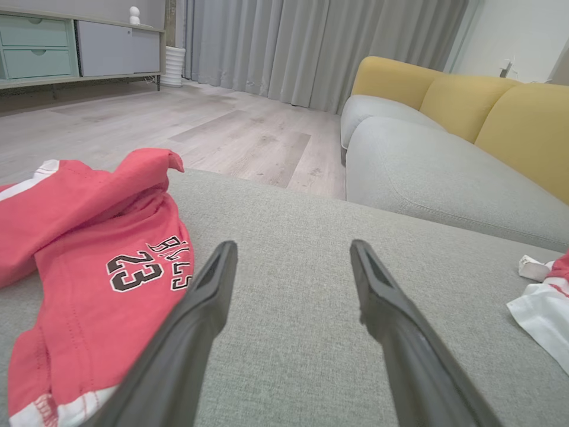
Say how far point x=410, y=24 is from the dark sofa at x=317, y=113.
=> There isn't a dark sofa in this view.
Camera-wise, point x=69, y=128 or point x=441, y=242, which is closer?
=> Point x=441, y=242
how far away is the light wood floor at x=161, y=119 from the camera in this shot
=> 192.1 cm
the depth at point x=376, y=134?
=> 112.3 cm
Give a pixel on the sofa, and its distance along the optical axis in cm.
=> x=446, y=178, 67.6 cm
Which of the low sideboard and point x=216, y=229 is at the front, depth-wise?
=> Point x=216, y=229
